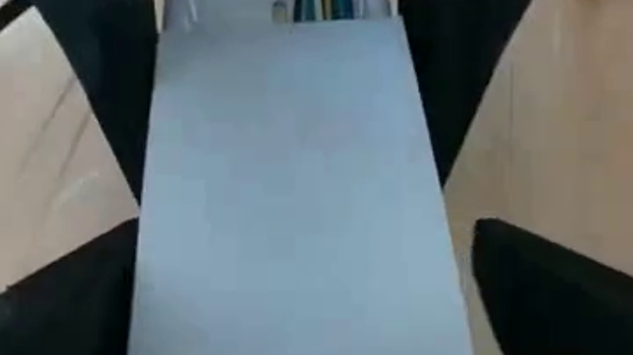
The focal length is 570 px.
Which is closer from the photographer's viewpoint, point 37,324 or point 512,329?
point 37,324

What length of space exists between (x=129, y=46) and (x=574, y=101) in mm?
127

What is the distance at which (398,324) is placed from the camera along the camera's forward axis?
8.4 centimetres

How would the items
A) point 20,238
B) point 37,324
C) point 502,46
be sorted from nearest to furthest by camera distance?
point 37,324 → point 502,46 → point 20,238

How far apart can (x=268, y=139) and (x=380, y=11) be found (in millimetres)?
39

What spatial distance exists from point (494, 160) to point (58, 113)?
125mm

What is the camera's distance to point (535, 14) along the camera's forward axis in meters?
0.186

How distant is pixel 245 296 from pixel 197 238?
0.012 metres

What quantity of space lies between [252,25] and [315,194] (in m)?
0.039

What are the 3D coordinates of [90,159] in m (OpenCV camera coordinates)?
(-0.064, -0.005, 0.157)

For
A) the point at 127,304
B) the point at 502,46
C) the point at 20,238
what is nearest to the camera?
the point at 127,304

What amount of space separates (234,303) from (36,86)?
12.3 cm

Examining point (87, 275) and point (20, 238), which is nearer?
point (87, 275)

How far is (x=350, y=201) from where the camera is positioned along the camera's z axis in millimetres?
93

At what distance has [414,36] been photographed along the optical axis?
11.9 cm

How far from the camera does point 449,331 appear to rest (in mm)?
83

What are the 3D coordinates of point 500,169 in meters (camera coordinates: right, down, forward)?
(0.048, -0.002, 0.157)

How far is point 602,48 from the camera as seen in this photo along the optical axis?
0.587 ft

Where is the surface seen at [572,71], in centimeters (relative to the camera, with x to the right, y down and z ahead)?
(7.5, -3.1, 17.4)

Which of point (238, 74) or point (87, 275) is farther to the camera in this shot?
point (238, 74)

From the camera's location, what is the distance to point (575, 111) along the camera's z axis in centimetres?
16.7

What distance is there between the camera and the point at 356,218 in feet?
0.299

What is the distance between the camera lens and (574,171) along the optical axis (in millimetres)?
157
